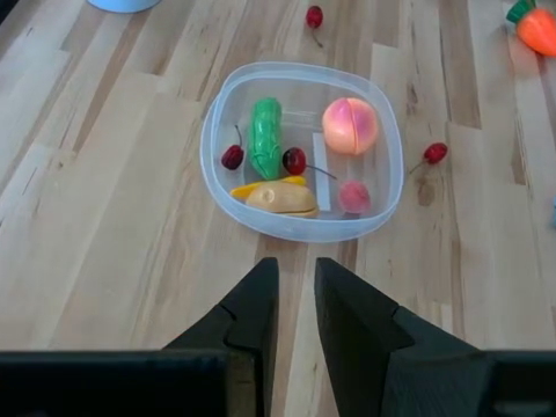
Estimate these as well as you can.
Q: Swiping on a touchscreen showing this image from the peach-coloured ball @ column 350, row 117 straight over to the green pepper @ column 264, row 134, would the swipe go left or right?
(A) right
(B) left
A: (B)
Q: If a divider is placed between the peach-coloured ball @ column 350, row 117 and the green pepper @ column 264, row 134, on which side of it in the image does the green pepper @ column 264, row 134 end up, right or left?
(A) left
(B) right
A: (A)
